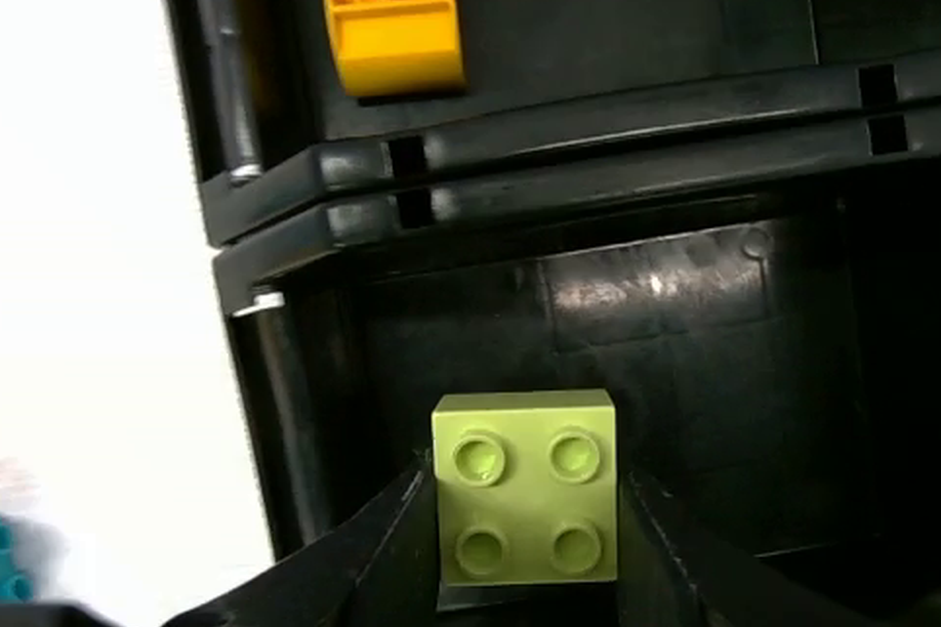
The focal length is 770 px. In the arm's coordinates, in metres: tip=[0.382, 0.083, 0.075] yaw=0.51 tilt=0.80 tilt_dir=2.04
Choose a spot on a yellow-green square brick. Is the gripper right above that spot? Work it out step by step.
Yellow-green square brick: at (524, 485)
Going straight down, the gripper lands at: (526, 481)
Gap right in the picture ≈ -0.001 m
Gap up in the picture ≈ 0.003 m
Picture right, in the arm's axes = (cos(yaw), sin(yaw)) = (cos(0.51), sin(0.51)) = (0.873, 0.488)
Picture up, in the arm's axes = (-sin(yaw), cos(yaw)) = (-0.488, 0.873)
Move = gap right × picture right + gap up × picture up = -0.001 × (0.873, 0.488) + 0.003 × (-0.488, 0.873) = (-0.002, 0.002) m
New position = tip + move = (0.382, 0.083) + (-0.002, 0.002) = (0.380, 0.085) m
Length of the move = √((-0.002)² + 0.002²) = 0.003 m
Lined up (within 0.02 m)? 0.003 < 0.02, so yes
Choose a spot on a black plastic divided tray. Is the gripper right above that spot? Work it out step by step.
Black plastic divided tray: at (690, 120)
Going straight down, the gripper lands at: (526, 481)
Gap right in the picture ≈ 0.031 m
Gap up in the picture ≈ 0.068 m
Picture right, in the arm's axes = (cos(yaw), sin(yaw)) = (cos(0.51), sin(0.51)) = (0.873, 0.488)
Picture up, in the arm's axes = (-sin(yaw), cos(yaw)) = (-0.488, 0.873)
Move = gap right × picture right + gap up × picture up = 0.031 × (0.873, 0.488) + 0.068 × (-0.488, 0.873) = (-0.006, 0.074) m
New position = tip + move = (0.382, 0.083) + (-0.006, 0.074) = (0.376, 0.157) m
Length of the move = √((-0.006)² + 0.074²) = 0.074 m
Lined up (within 0.02 m)? 0.074 ≥ 0.02, so no
